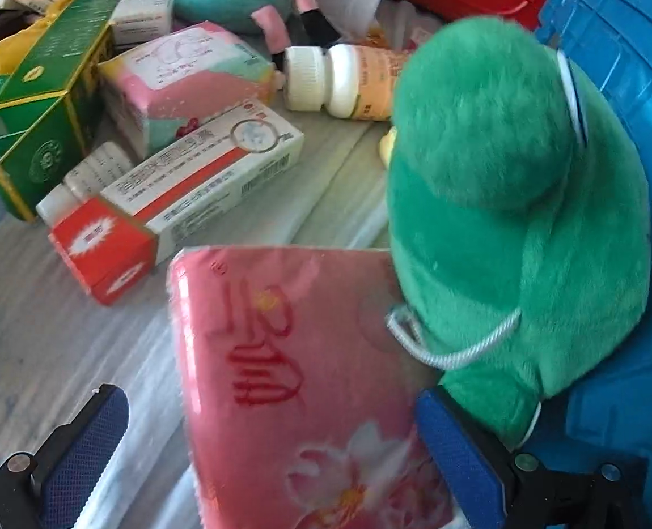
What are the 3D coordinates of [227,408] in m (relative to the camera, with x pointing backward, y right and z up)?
(-0.081, -0.024, -0.036)

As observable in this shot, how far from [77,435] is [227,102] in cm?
18.0

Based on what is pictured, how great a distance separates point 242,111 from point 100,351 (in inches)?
5.79

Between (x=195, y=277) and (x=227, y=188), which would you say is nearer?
(x=195, y=277)

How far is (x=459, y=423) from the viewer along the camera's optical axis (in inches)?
3.28

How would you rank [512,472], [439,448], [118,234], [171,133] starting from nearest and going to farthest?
[512,472]
[439,448]
[118,234]
[171,133]

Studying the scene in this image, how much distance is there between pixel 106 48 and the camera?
16.4 centimetres

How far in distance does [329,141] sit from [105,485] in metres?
0.232

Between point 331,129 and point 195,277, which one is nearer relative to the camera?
point 195,277

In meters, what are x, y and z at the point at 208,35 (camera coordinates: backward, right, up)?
(-0.181, -0.068, 0.149)

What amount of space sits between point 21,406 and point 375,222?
0.714 ft

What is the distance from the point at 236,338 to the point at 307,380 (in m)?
0.022

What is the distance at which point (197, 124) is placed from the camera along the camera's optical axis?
0.174 metres

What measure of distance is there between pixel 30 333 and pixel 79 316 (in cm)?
3.1

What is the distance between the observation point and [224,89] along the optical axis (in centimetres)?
17.7

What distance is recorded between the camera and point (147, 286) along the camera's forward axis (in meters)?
0.153

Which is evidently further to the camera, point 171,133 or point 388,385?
point 171,133

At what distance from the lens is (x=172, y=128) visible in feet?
0.543

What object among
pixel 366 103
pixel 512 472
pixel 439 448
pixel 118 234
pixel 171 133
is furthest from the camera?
pixel 366 103

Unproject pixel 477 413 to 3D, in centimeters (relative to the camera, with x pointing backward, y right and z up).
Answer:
(-8.6, 4.4, -4.0)

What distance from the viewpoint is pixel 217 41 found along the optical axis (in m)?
0.181

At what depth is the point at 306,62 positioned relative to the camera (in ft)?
0.675

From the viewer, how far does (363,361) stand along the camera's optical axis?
9.9 cm
